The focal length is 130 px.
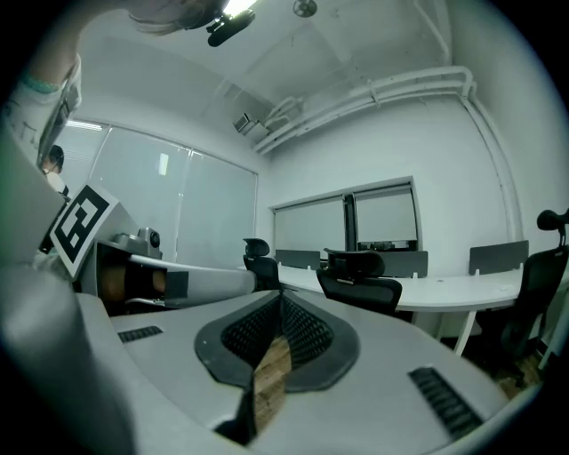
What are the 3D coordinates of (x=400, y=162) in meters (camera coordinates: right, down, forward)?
(1.216, -0.662, 1.068)

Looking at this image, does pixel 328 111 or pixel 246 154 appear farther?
pixel 246 154

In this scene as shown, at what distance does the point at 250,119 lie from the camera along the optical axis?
1843mm

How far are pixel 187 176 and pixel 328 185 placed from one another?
1.83 meters

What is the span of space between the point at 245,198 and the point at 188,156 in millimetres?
1043

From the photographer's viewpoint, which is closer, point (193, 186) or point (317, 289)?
point (317, 289)

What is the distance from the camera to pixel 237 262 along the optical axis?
188.6 cm

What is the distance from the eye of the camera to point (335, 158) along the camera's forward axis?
1.60 metres

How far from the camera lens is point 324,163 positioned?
170.7 centimetres

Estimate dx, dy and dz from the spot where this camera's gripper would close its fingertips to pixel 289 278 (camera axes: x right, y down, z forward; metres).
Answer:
(0.056, 0.468, 1.150)

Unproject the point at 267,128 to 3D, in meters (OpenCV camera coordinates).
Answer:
(-0.294, -1.660, 1.999)

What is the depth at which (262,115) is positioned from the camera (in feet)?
7.08

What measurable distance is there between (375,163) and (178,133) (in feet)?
8.26

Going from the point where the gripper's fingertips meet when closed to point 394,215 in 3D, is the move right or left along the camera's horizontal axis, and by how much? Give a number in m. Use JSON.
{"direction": "right", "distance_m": 1.219}

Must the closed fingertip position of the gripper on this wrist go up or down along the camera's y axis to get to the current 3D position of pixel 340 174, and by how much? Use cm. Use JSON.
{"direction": "up", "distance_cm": 68.2}

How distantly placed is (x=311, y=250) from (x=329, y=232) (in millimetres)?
364

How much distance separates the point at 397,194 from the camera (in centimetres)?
122.1

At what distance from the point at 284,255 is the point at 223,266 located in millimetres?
881

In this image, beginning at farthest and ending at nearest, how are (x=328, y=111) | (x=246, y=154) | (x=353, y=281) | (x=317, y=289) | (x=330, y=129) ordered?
(x=246, y=154) > (x=330, y=129) > (x=328, y=111) > (x=317, y=289) > (x=353, y=281)

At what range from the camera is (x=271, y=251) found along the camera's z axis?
2.33m

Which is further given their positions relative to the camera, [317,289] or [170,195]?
[170,195]

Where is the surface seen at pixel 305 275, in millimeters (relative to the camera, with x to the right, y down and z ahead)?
(224, 532, 1372)

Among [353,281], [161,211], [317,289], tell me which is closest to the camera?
[353,281]

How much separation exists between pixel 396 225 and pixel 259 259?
1.47m

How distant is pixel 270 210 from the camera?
2419 millimetres

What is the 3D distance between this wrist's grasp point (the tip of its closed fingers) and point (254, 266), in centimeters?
114.3

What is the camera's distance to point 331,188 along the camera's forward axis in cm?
160.9
